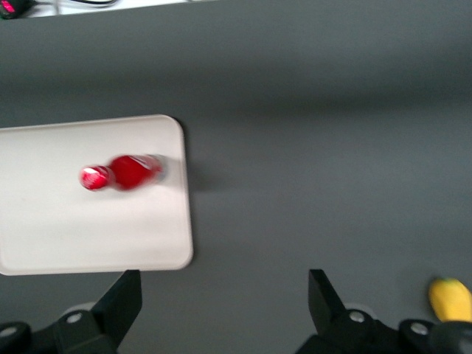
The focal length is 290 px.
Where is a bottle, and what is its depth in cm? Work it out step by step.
Location: (127, 172)
Edges: (121, 155), (121, 189)
Span in the image = 189 - 155 = 34 px
True span ≈ 4.4 cm
Distance = focal length · true span / span in the image = 290 · 4.4 / 34 = 37.5 cm
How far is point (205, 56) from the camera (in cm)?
47.1
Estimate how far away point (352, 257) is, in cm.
48.1
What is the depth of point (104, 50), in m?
0.478
